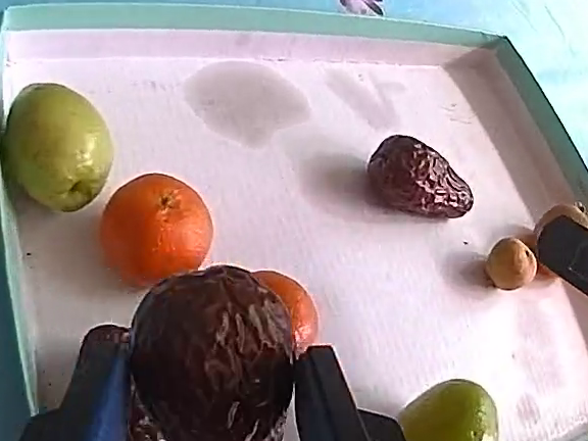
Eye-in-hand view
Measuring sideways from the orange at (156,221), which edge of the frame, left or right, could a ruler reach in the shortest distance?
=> Left
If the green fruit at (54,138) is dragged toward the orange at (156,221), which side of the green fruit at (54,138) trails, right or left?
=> Left
